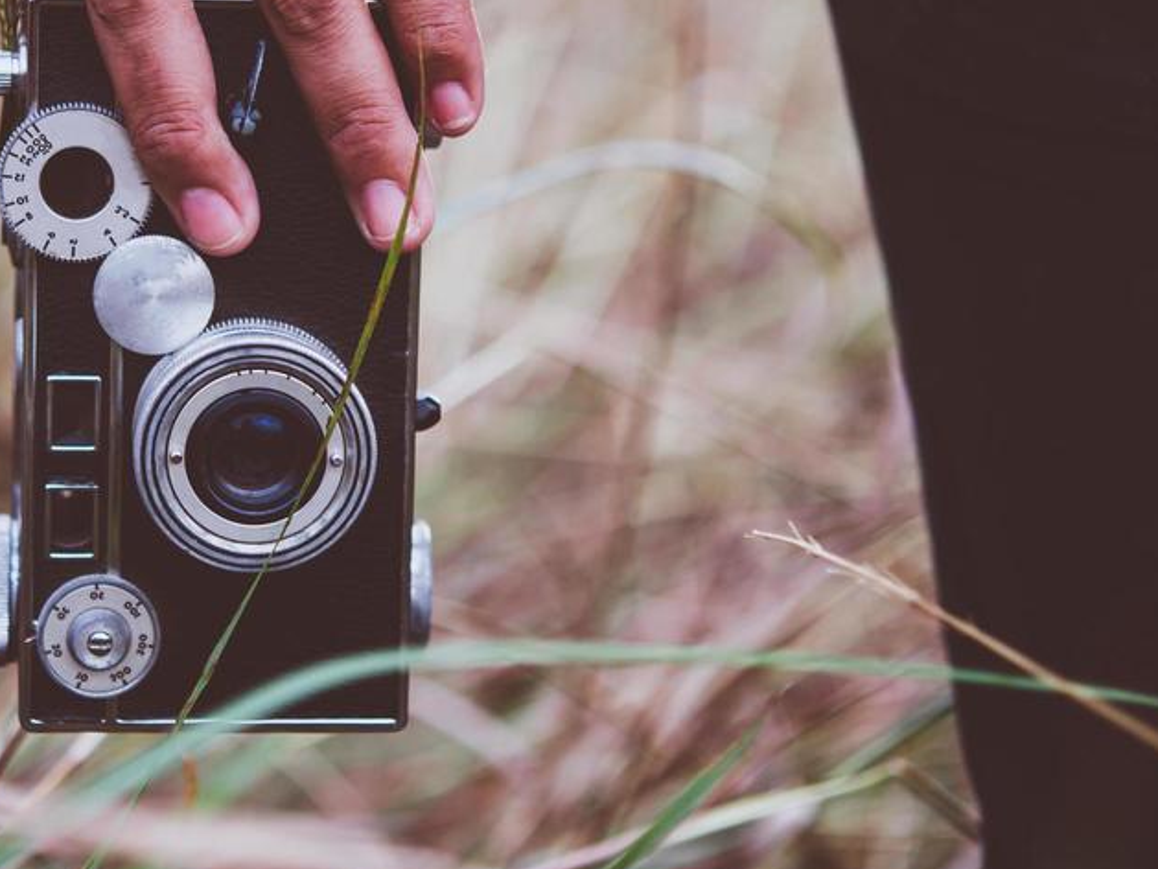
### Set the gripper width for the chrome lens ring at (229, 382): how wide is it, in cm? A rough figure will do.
4 cm.

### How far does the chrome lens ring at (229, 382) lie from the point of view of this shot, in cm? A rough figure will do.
35 cm.

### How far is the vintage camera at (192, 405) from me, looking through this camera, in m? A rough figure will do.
0.35 m.

